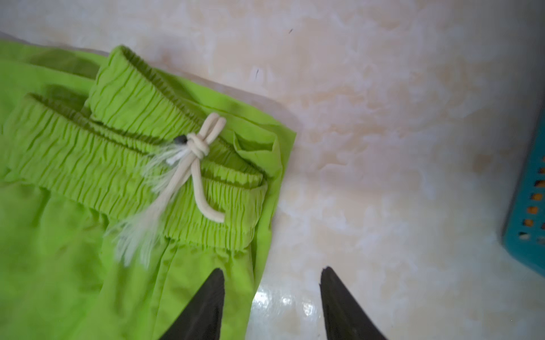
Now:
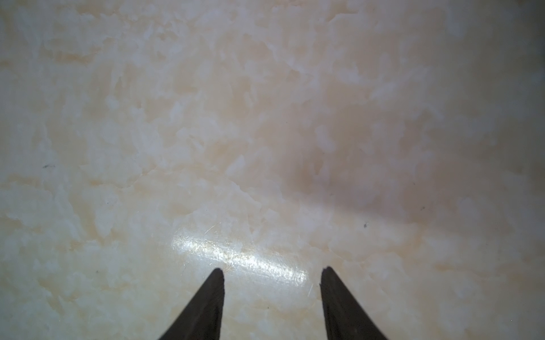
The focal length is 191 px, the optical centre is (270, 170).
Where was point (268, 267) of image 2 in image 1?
out of view
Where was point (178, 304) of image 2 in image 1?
out of view
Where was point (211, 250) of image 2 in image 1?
out of view
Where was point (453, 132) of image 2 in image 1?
[424, 282]
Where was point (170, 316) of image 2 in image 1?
out of view
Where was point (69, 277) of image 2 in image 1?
out of view
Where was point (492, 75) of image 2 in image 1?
[455, 235]
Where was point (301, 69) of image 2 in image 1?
[291, 213]
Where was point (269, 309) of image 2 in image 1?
out of view
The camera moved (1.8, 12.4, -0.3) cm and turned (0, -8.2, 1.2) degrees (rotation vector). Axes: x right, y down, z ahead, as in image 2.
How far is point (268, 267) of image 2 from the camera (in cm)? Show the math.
Same point in image 1: out of view, so can't triangulate
Depth ≈ 18.3 cm
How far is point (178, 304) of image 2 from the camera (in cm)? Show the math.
Same point in image 1: out of view, so can't triangulate
Depth ≈ 19.7 cm
